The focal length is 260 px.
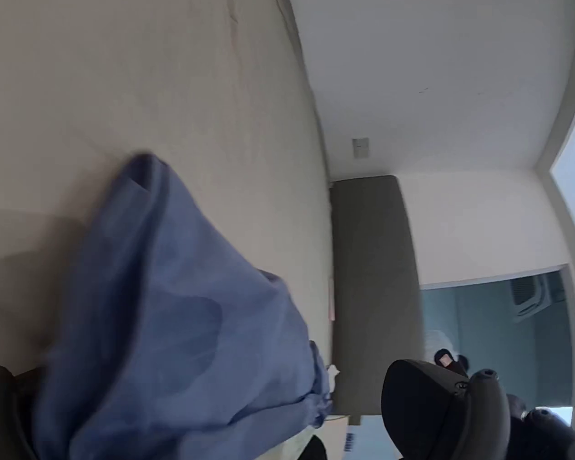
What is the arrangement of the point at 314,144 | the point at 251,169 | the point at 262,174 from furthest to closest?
the point at 314,144 → the point at 262,174 → the point at 251,169

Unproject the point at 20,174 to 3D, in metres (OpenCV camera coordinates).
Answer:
(-0.092, -0.021, 0.056)

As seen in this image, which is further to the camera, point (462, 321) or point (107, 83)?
point (462, 321)

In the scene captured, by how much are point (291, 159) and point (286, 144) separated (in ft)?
0.132

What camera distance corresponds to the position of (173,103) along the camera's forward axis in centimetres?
14.9

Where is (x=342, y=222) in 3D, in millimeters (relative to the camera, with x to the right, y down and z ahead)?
(355, -47, 1642)

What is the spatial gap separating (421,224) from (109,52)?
1759 mm

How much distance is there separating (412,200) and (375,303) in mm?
783

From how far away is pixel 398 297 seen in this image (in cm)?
131.1

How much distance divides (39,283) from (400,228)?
1667mm

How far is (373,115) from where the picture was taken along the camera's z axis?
1.411 meters

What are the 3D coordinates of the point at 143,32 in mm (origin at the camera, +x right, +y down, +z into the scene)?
(-85, -128, 115)

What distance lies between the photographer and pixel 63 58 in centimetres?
6.7

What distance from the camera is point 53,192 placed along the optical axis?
71 millimetres

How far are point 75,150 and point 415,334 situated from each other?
4.776 feet

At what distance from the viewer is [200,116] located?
0.184m

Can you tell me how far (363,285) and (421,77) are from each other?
1.194 m

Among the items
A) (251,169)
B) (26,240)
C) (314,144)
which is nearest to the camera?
(26,240)

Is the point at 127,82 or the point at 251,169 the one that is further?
the point at 251,169

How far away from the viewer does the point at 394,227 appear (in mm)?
1542

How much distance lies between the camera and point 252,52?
12.95 inches

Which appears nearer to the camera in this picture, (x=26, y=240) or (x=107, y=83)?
(x=26, y=240)

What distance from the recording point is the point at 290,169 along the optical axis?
50.5cm
